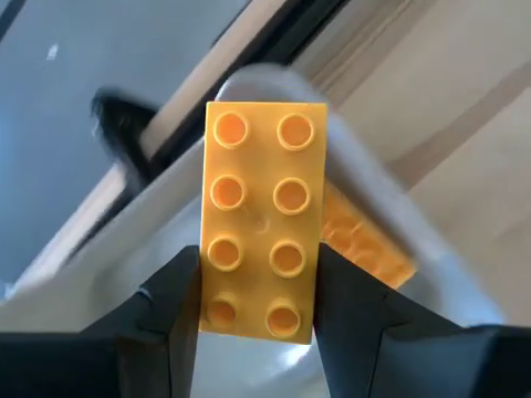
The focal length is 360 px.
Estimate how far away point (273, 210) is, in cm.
9.2
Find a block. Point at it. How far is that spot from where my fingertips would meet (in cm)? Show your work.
Where the fingertips would meet: at (255, 265), depth ≈ 11.0 cm
Block: at (264, 136), depth ≈ 9.1 cm
Ahead = object depth - fingertip depth = 9.1 - 11.0 = -1.9 cm
Right of the fingertips ≈ 0.1 cm
Down from the fingertips ≈ -3.6 cm
Straight-line distance = √(ahead² + right² + down²) = √((-1.9)² + 0.1² + (-3.6)²) = 4.1 cm
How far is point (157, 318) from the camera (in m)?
0.06
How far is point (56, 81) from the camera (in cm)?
127.4
